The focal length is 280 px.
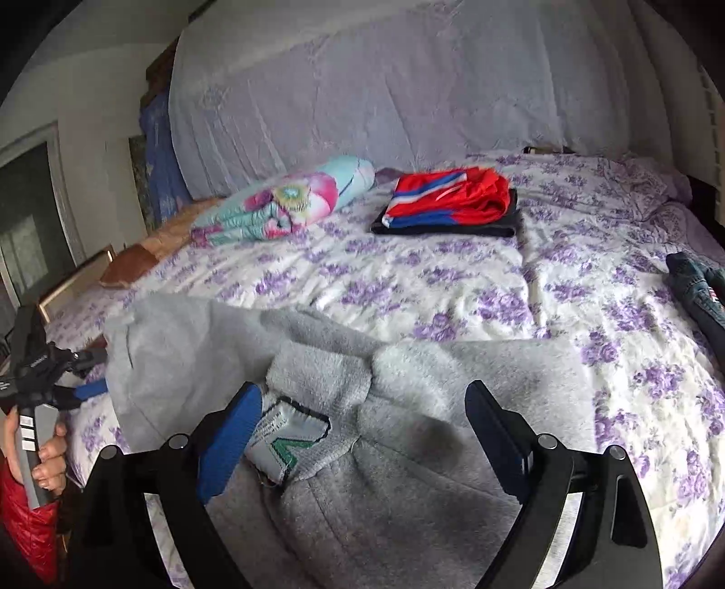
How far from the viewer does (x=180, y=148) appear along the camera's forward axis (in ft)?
3.010

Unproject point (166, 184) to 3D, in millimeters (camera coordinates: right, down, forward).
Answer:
(-1133, -713, 1180)

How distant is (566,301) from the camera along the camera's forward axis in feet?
0.802

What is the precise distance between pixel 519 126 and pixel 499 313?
2.088ft

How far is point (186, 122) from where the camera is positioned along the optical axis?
2.730ft

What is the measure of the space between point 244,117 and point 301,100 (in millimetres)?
255

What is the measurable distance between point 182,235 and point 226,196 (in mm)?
315

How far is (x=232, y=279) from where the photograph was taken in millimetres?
418

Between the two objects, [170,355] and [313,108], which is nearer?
[170,355]

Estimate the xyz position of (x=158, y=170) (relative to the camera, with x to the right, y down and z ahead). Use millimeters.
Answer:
(-1227, -820, 1164)

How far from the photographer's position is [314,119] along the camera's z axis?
0.770 meters

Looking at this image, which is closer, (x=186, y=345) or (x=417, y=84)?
(x=186, y=345)

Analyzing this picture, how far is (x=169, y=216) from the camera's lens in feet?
4.157

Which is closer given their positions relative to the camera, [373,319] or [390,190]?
[373,319]

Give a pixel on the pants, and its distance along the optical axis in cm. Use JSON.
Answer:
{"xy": [408, 476], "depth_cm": 12.6}

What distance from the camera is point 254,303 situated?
363 millimetres

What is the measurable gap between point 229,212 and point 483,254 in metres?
0.600

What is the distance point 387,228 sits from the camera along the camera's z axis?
493mm
